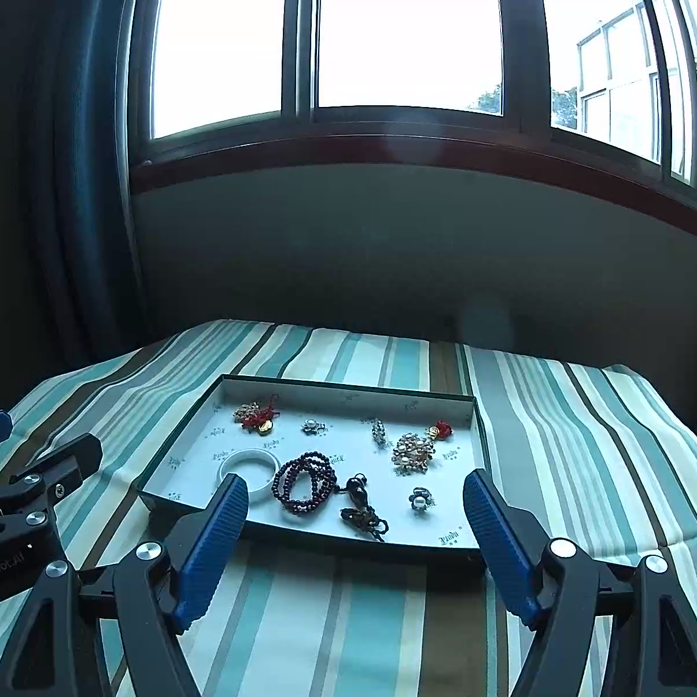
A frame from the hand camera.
As the camera sees it, on which side, left or right, is the red-and-gold charm free to be touched without a sideways swipe also catching the pearl brooch? -> left
If the image were rotated 180 degrees, which side of the dark tassel would the red-and-gold charm be on, right or left? -> right
If a spotlight crossed the photo starting at the left edge, would it light the shallow white tray @ (462, 405) before or after lighting the centre? -> after
